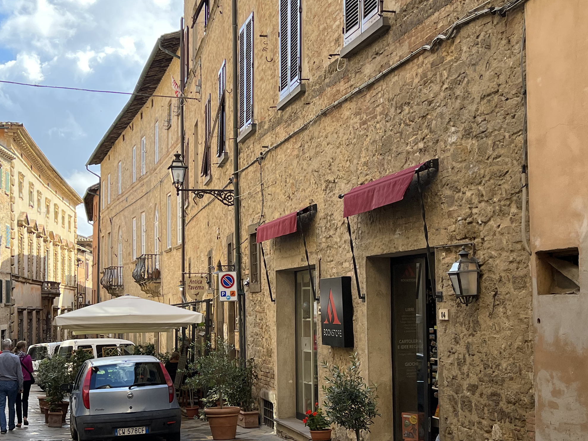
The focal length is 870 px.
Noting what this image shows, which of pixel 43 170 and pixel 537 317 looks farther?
pixel 43 170

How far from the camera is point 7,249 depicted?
39.8 m

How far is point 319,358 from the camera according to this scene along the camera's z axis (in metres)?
11.2

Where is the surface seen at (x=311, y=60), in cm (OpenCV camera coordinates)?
(21, -210, 1162)

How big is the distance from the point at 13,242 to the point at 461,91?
37.1m

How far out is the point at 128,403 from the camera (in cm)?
1111

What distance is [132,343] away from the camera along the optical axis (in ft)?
56.3

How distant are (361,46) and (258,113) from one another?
4.69m

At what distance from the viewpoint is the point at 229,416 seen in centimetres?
1228

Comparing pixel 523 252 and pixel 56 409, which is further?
pixel 56 409

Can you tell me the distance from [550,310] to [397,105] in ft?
10.5

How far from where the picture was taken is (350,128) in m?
10.2

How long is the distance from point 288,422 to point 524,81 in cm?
717

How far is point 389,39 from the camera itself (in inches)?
358

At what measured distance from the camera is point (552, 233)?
635cm

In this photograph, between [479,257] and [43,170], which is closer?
[479,257]

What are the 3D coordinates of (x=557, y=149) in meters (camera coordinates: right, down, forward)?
(1.79, -0.48, 6.27)

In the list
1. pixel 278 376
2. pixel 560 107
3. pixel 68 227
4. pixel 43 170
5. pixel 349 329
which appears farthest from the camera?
pixel 68 227

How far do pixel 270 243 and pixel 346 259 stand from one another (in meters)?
3.30

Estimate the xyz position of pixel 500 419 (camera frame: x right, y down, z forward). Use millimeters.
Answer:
(1588, 1553, 6917)

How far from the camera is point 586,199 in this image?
5990 millimetres

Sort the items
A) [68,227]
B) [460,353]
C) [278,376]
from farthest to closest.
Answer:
1. [68,227]
2. [278,376]
3. [460,353]

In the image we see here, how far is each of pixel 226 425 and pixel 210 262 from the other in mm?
6123
